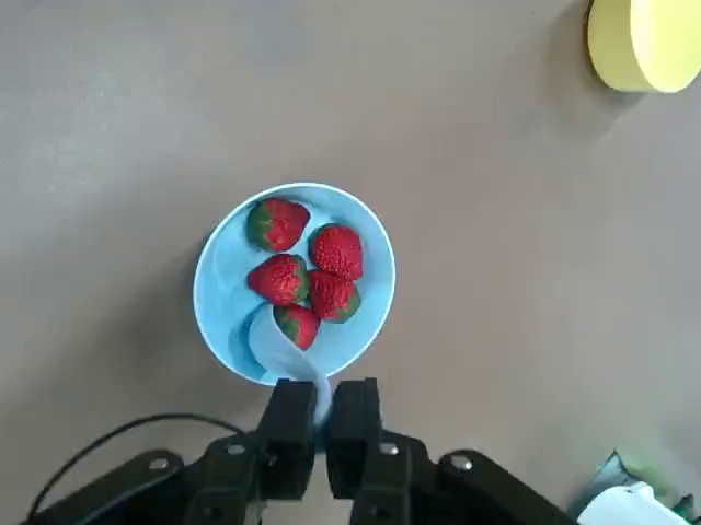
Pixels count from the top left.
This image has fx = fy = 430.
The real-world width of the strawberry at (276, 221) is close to 31 millimeters.
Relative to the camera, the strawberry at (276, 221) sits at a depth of 241 millimeters.
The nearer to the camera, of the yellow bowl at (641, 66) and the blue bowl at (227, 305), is the blue bowl.
